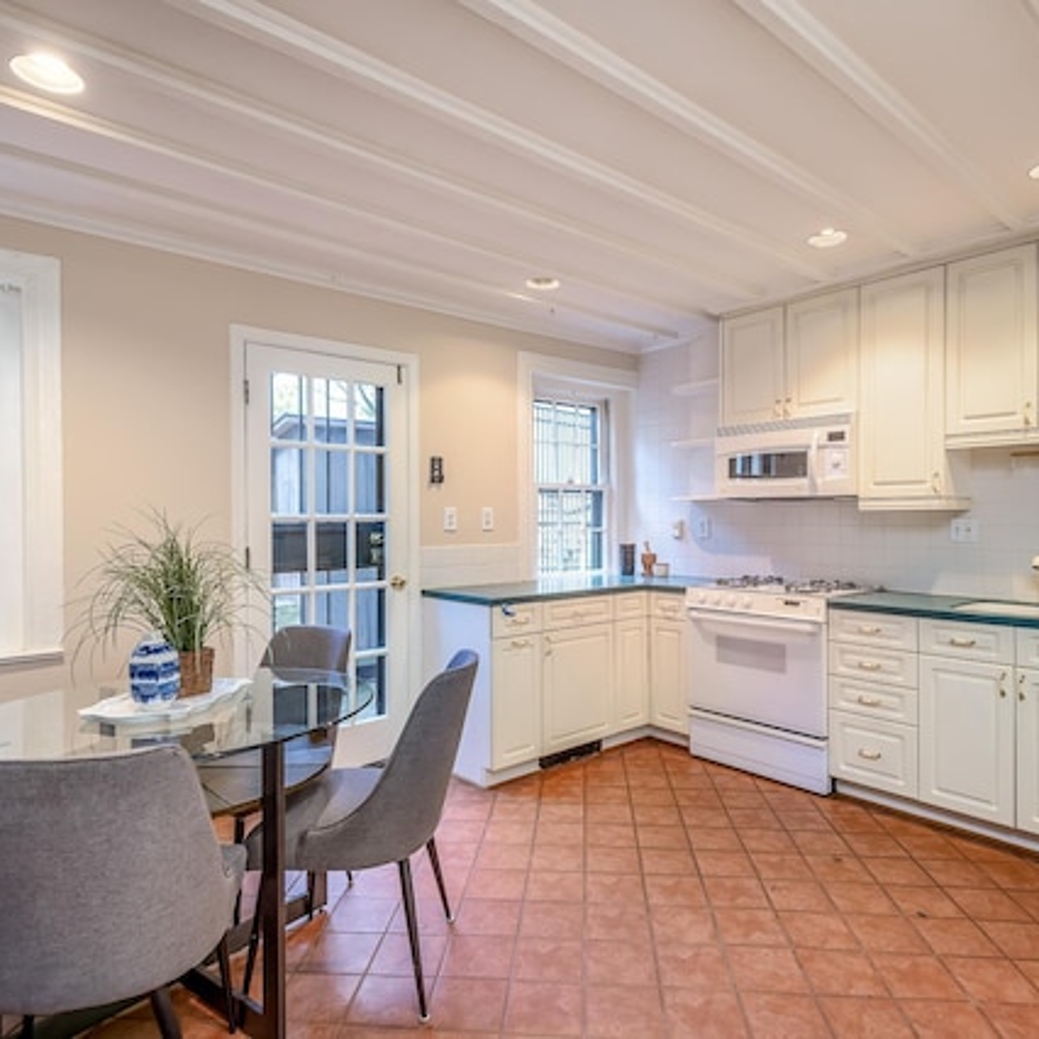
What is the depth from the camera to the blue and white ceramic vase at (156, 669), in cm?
190.1
